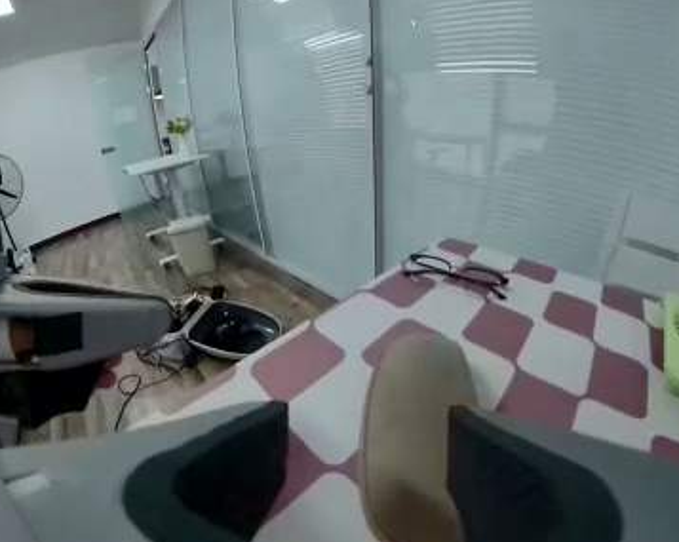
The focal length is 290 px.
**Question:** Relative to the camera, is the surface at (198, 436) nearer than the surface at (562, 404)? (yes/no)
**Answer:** Yes

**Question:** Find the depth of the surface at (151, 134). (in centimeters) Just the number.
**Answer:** 342.2

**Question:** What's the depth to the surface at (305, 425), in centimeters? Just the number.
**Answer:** 21.1

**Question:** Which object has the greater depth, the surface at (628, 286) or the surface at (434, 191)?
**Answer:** surface at (434, 191)

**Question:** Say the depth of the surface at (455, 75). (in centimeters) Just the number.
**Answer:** 72.8

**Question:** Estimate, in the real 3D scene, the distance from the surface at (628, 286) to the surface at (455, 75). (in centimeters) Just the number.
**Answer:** 77.8

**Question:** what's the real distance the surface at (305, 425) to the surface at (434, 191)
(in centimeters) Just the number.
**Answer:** 91.4

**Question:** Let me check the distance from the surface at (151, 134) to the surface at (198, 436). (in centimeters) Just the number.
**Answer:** 464.9

